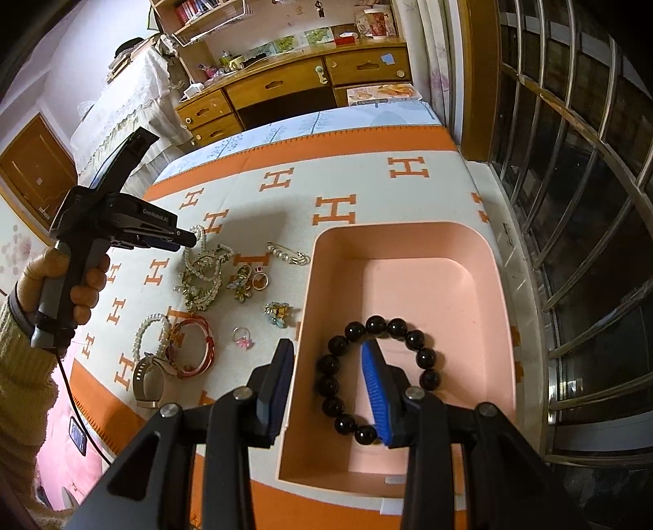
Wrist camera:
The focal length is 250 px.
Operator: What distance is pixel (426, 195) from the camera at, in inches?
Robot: Looks like 9.4 inches.
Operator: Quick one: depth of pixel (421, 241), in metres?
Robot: Around 0.183 metres.
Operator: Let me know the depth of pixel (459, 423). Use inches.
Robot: It's roughly 2.5 inches from the lens.
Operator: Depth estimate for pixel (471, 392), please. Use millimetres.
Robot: Roughly 140 millimetres from the viewpoint.
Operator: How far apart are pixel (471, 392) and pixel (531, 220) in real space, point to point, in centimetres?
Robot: Estimated: 60.9 centimetres.
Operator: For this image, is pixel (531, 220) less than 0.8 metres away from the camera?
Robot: Yes.
